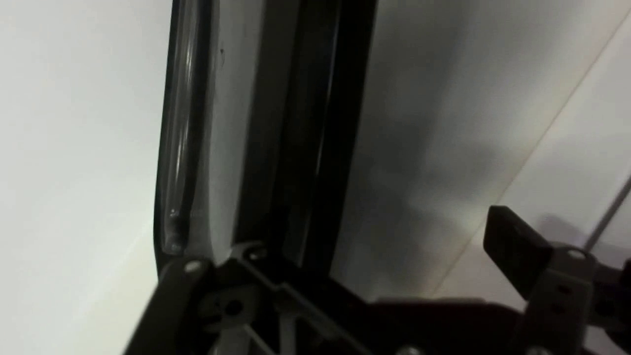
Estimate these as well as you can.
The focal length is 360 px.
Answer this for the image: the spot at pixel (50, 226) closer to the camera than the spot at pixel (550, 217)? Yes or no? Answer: no
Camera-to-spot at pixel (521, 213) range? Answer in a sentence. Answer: I'd estimate 8.4 inches.
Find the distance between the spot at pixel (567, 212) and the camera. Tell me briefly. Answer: About 7.7 inches from the camera.
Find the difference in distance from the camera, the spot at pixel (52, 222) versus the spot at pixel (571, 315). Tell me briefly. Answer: Roughly 19.5 inches farther from the camera.
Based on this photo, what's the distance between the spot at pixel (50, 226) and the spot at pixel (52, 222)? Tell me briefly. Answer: Best guess: 0.2 inches.
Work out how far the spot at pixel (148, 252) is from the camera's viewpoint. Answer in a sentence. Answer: The spot at pixel (148, 252) sits about 23.9 inches away.
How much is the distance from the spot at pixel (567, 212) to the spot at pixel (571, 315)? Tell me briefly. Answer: About 5.4 inches, straight-line.
